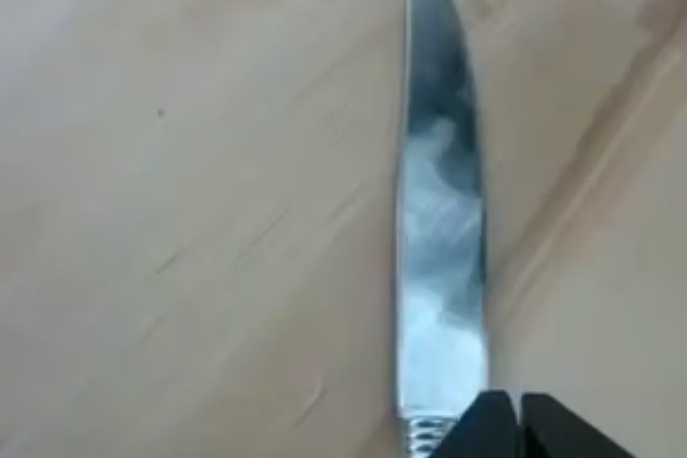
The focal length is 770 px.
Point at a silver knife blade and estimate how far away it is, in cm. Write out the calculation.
Location: (437, 216)
Edge pixels: (397, 218), (485, 218)
Size in pixels = 485 - 397 = 88 px
True size ≈ 1.9 cm
Depth = focal length · true size / size in pixels = 770 · 1.9 / 88 = 16.6 cm
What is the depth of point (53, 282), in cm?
14.6
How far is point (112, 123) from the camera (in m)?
0.16
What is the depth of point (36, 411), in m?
0.14
